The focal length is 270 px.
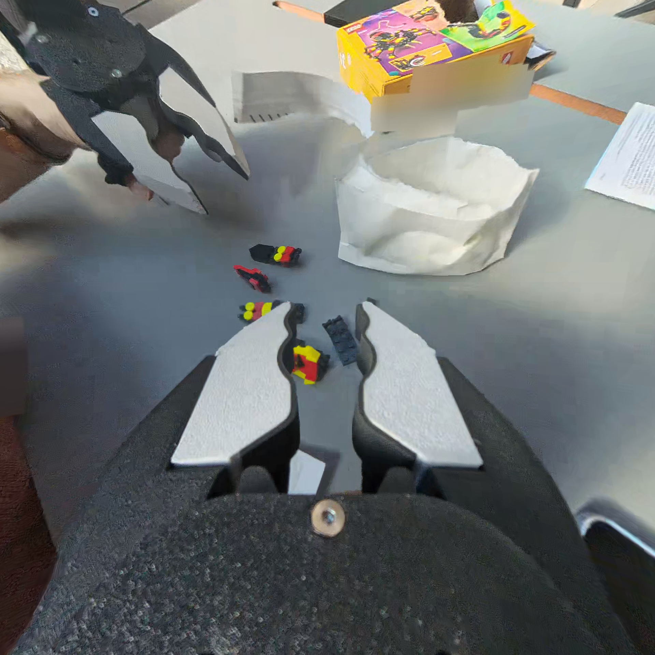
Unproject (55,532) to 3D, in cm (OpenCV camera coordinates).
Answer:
(-18.6, 14.0, 18.8)

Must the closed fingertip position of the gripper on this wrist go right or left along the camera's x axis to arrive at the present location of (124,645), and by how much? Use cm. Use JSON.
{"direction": "left", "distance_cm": 2.6}

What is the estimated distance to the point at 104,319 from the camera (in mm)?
256

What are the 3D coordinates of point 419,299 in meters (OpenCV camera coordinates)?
(0.074, -0.023, 0.222)

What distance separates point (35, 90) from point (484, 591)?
37.4 centimetres

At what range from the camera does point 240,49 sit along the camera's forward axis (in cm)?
42.9

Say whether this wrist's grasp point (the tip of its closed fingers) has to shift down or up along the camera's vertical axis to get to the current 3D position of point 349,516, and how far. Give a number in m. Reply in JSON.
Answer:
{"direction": "down", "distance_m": 0.044}

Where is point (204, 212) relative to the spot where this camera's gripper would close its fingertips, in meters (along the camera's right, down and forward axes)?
(-0.105, -0.088, 0.091)

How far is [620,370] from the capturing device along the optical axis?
0.595ft

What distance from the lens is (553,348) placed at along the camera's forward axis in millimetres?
193

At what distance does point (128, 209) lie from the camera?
12.35 inches

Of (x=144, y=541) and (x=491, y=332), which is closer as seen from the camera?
(x=144, y=541)

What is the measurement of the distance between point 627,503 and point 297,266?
0.877 ft

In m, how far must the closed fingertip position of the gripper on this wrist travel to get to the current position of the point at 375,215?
0.079

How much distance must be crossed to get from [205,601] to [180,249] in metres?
0.297

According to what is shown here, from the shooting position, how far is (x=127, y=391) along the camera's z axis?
0.734 ft

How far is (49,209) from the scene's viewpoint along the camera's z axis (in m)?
0.335

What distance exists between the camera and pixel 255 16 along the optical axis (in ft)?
1.540

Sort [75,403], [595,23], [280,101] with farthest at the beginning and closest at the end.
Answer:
[595,23], [75,403], [280,101]

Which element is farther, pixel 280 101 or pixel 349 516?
pixel 280 101

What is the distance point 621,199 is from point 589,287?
9.0cm

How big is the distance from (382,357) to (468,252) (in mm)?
140

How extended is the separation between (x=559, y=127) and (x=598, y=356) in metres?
0.239

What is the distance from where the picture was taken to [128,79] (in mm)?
206

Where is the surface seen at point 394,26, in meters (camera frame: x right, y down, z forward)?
(0.073, -0.331, 0.302)

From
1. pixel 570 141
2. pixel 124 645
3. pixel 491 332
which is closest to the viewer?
pixel 124 645

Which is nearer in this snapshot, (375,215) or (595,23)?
(375,215)
